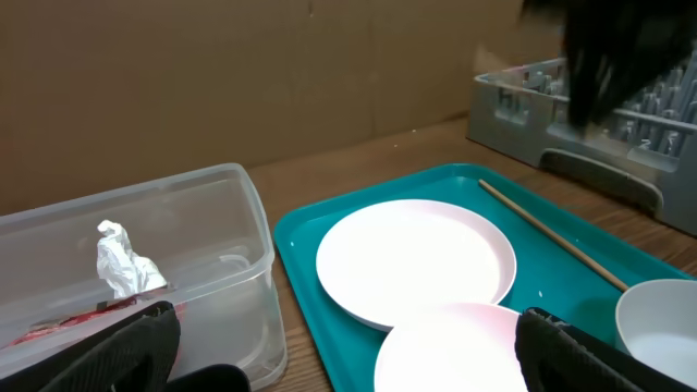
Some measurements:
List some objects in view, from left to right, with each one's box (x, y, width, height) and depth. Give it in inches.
clear plastic container: [0, 164, 286, 226], 14.8 in
red plastic wrapper: [8, 287, 175, 59], 10.6 in
crumpled white wrapper: [97, 220, 70, 78], 10.9 in
teal tray: [274, 164, 415, 228], 12.7 in
white plate: [317, 199, 199, 132], 14.0 in
white plate: [375, 304, 152, 88], 9.5 in
gray dish rack: [468, 52, 229, 183], 15.3 in
wooden chopstick: [479, 180, 149, 112], 13.1 in
white bowl: [615, 279, 82, 109], 9.9 in

